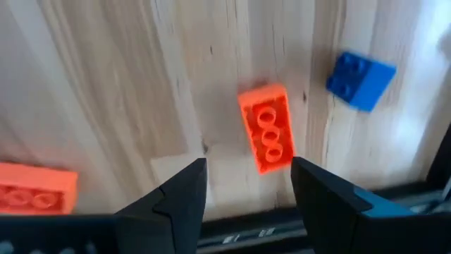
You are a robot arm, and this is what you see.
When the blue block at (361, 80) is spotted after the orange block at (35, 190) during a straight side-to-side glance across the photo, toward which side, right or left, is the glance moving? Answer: right
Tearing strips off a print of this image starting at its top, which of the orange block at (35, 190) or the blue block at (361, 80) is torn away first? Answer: the blue block
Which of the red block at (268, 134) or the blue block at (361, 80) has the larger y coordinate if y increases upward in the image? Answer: the blue block
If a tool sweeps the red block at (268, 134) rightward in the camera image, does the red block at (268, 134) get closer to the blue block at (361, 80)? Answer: yes
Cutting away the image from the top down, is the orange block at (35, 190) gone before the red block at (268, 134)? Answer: no
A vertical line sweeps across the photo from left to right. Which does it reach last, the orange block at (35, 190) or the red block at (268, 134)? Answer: the red block
